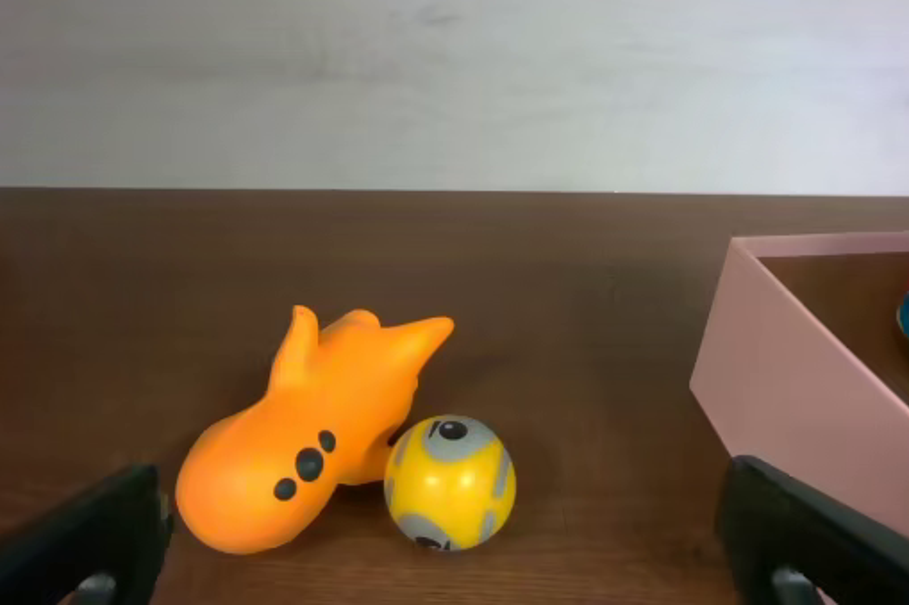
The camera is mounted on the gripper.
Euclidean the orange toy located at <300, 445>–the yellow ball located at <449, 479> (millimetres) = 66
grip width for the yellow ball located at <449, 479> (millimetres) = 56
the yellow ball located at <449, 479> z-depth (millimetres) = 235
